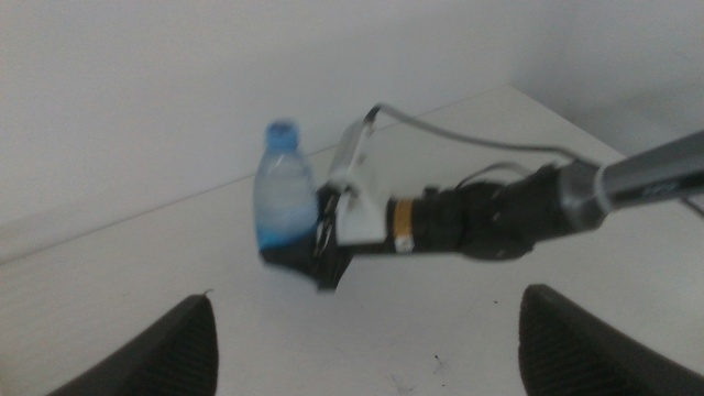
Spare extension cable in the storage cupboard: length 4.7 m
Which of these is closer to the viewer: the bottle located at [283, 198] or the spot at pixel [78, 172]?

the bottle located at [283, 198]

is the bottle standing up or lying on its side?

Upright

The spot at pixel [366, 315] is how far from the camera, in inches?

about 21.5 inches

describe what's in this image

A black and grey robot arm with a gripper reaches in from the right to a clear bottle with a blue cap, against a plain pale background, with two dark gripper fingers at the bottom edge.

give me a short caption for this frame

Robot arm gripping a blue-capped bottle

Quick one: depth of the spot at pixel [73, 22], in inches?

about 18.5 inches

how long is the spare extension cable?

The spare extension cable is 4.7 m long.

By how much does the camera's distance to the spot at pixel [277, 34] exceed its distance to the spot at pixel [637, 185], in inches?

about 10.0 inches

